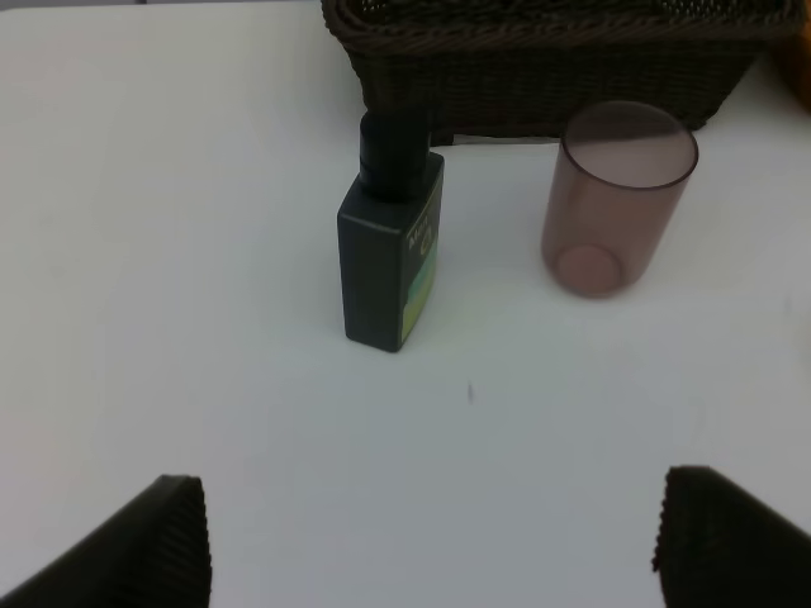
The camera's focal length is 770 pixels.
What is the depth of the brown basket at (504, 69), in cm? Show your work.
Actual size: about 24.1 cm
Opposite edges: (356, 71), (744, 71)
Apparent size = 744 - 356 = 388 px
Distance = focal length * actual size / apparent size = 770 * 24.1 / 388 = 47.8 cm
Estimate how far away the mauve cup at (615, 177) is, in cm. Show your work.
Actual size: about 10.8 cm
Opposite edges: (563, 285), (650, 106)
Apparent size = sqrt((650 - 563)^2 + (285 - 106)^2) = 199 px
Distance = focal length * actual size / apparent size = 770 * 10.8 / 199 = 41.8 cm
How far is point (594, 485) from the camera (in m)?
0.379
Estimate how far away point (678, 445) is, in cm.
39.4
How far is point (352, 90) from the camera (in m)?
0.569
